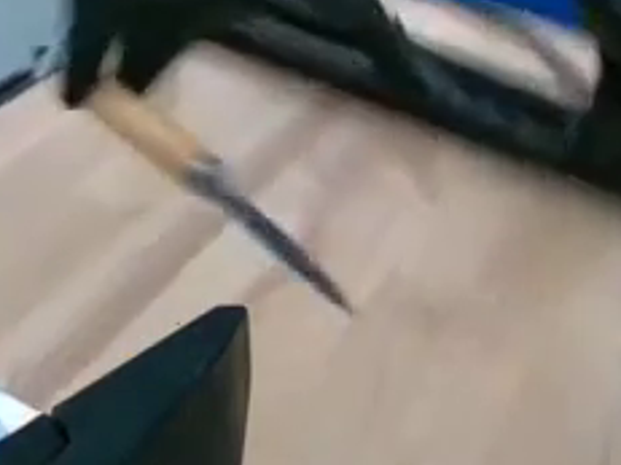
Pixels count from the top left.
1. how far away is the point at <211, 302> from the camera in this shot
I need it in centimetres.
The point at <211, 302> sits about 47.3 centimetres away.
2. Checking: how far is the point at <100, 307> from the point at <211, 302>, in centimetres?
About 5.7 centimetres, straight-line.
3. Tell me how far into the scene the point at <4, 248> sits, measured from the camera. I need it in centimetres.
About 48.7 centimetres.
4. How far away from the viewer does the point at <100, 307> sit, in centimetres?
Roughly 46.4 centimetres.
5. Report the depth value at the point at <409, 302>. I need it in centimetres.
It's about 48.9 centimetres away.
